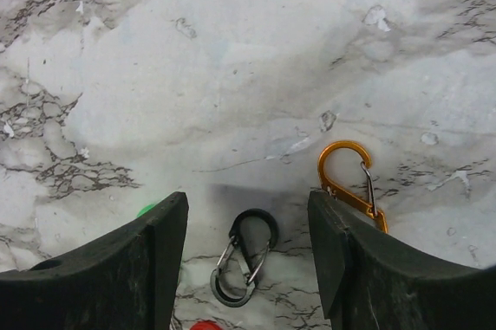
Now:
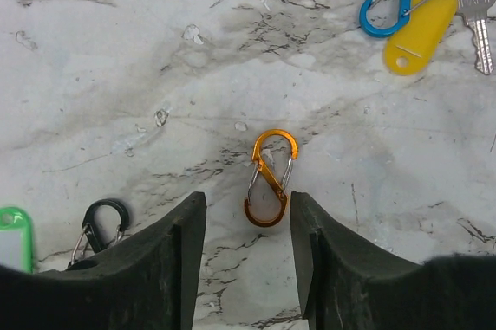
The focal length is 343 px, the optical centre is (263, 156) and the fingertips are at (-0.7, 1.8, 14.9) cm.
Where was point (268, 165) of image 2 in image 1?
[461, 191]
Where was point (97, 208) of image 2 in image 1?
[245, 217]
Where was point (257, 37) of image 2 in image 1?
[468, 21]
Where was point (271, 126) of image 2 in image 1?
[473, 141]
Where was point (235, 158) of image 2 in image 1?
[416, 178]
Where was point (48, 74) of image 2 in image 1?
[205, 66]
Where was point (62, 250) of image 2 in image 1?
[206, 255]
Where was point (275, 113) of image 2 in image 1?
[481, 125]
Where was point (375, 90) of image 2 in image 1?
out of view
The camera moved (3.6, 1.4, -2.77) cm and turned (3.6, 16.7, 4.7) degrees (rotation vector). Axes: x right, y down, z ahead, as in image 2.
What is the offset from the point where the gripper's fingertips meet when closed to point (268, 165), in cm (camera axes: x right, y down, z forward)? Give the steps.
In image 1: (461, 191)
Lens distortion: small
Without the rotation = (461, 191) rotated by (-3.6, -16.7, -4.7) degrees = (348, 197)
Shift in x = 348 - 268 = 80 px
Pixels from centre = 348 - 263 = 85 px
Depth = (focal length * move right - pixels from centre * move ahead) / shift = (343 * 3.6 - 85 * (-2.77)) / 80 = (1234.8 - (-235.45)) / 80 = 1470.25 / 80 = 18.4 cm
Right of the camera = (x - centre x) * depth / focal length = (268 - 263) * 18.4 / 343 = 0.3 cm
Down from the camera = (y - centre y) * depth / focal length = (165 - 156) * 18.4 / 343 = 0.5 cm
From the fingertips = (right, down, depth) - fingertips = (0.3, 0.5, 18.4) - (-0.7, 1.8, 14.9) = (1.0, -1.3, 3.5) cm
Would the fingertips close on that exact spot? no
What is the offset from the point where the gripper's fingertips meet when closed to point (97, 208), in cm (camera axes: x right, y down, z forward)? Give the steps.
In image 1: (245, 217)
Lens distortion: small
Without the rotation = (245, 217) rotated by (-3.6, -16.7, -4.7) degrees = (146, 250)
Shift in x = 146 - 97 = 49 px
Pixels from centre = 146 - 263 = -117 px
Depth = (focal length * move right - pixels from centre * move ahead) / shift = (343 * 3.6 - (-117) * (-2.77)) / 49 = (1234.8 - 324.09) / 49 = 910.71 / 49 = 18.6 cm
Right of the camera = (x - centre x) * depth / focal length = (97 - 263) * 18.6 / 343 = -9.0 cm
Down from the camera = (y - centre y) * depth / focal length = (208 - 156) * 18.6 / 343 = 2.8 cm
From the fingertips = (right, down, depth) - fingertips = (-9.0, 2.8, 18.6) - (-0.7, 1.8, 14.9) = (-8.3, 1.0, 3.7) cm
Would the fingertips close on that exact spot? no
